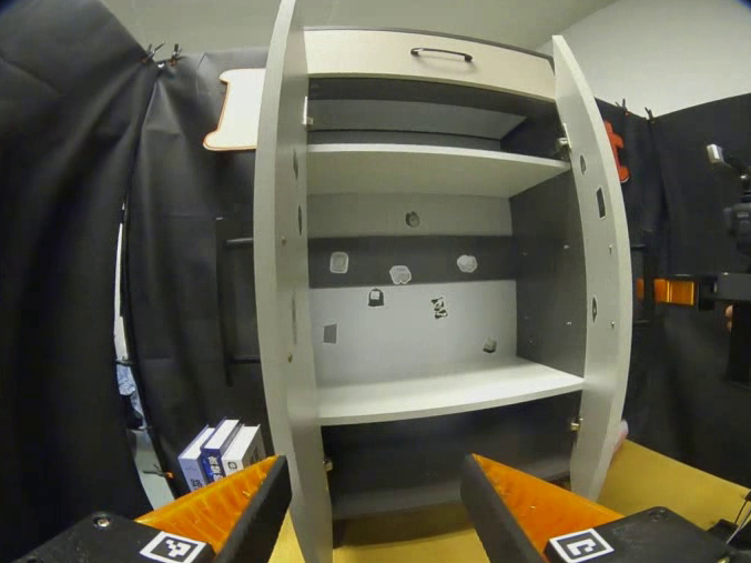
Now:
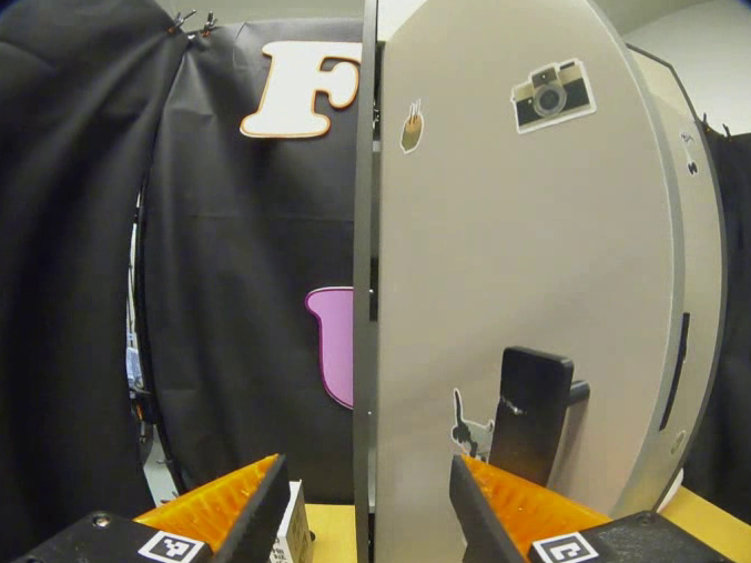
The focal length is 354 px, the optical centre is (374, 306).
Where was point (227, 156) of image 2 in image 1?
[194, 166]
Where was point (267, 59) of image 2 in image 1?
[224, 85]
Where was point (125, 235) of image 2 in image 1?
[114, 236]
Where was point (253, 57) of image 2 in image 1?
[212, 83]
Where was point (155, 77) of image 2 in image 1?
[134, 102]
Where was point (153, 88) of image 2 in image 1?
[133, 111]
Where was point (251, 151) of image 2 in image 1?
[213, 161]
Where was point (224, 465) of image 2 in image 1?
[197, 429]
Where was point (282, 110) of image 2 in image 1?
[237, 127]
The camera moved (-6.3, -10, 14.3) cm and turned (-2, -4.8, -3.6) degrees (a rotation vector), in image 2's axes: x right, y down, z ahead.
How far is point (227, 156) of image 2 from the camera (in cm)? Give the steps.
In image 1: (194, 166)
Lens distortion: too large to triangulate
Estimated depth ≈ 59.2 cm
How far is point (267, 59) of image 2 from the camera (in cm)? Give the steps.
In image 1: (224, 85)
Lens distortion: too large to triangulate
Estimated depth ≈ 55.6 cm
